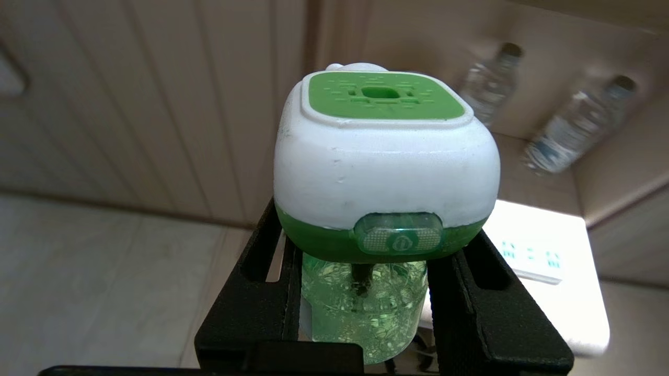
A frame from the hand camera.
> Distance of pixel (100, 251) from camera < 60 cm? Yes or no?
No.
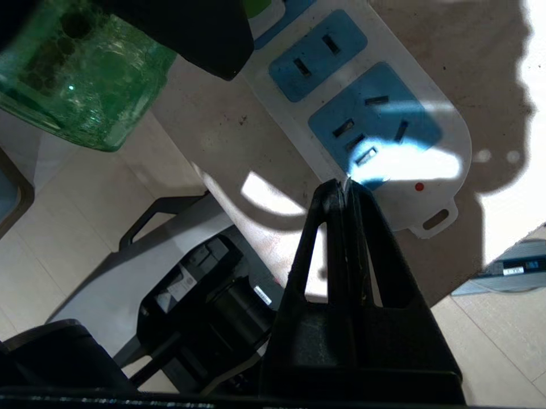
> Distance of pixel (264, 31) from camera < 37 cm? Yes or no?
Yes.
